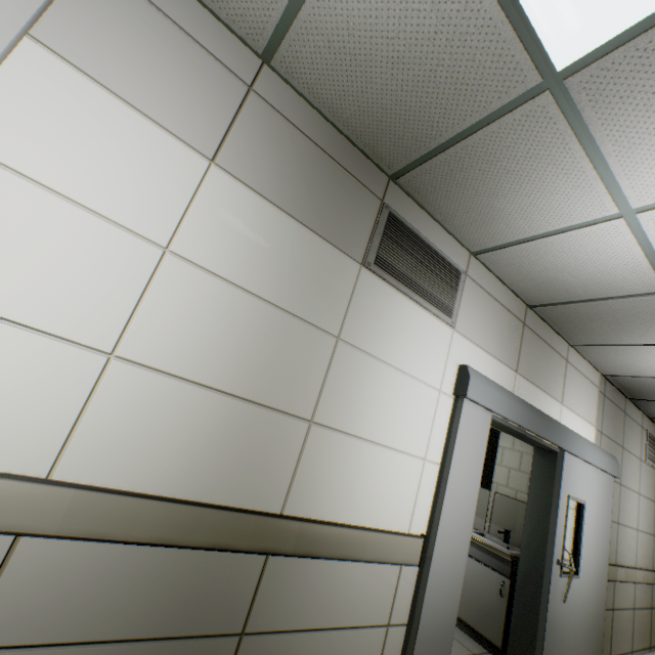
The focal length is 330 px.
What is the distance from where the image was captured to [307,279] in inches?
72.6

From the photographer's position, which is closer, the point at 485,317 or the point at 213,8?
the point at 213,8

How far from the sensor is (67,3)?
51.1 inches

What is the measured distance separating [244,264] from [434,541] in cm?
215

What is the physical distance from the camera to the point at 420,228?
7.91 feet

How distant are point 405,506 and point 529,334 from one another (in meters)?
2.15

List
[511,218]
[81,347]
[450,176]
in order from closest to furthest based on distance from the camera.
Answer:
[81,347], [450,176], [511,218]

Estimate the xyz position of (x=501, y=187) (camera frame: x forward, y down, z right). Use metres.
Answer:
(2.02, -0.86, 1.08)

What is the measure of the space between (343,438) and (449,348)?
115 centimetres

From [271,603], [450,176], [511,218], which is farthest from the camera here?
[511,218]

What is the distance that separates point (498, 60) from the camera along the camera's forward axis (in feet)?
4.66

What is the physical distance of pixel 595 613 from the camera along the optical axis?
3.50m

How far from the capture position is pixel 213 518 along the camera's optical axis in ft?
4.73

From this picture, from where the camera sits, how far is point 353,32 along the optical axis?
1.49 m

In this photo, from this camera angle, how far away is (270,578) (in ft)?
5.32

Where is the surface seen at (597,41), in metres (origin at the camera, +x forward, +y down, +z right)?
(1.26, -1.10, 1.04)

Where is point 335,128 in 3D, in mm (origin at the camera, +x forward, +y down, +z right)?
(2018, -1226, 47)

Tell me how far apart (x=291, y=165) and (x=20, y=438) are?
170cm

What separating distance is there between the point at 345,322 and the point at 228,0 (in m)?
1.67

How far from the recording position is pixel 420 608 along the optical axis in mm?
2082

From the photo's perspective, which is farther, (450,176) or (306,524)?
(450,176)

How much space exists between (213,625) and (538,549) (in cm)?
318

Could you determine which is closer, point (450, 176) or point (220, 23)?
point (220, 23)
